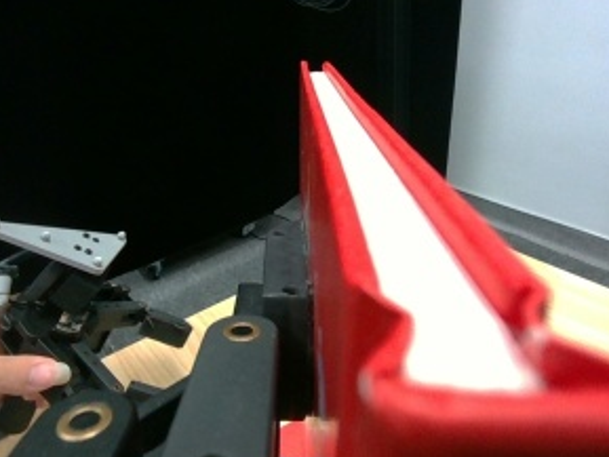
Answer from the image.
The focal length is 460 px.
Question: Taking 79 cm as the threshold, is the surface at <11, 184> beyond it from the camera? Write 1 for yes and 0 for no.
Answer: 1

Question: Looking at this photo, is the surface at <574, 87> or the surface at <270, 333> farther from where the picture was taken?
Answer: The surface at <574, 87>

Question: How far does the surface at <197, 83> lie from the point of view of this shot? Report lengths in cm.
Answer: 133 cm

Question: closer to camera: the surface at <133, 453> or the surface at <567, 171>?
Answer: The surface at <133, 453>

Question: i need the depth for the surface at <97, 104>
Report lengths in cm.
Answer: 117 cm

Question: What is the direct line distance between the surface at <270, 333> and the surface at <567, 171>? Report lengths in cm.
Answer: 164 cm

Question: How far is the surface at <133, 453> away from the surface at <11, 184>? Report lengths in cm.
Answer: 127 cm

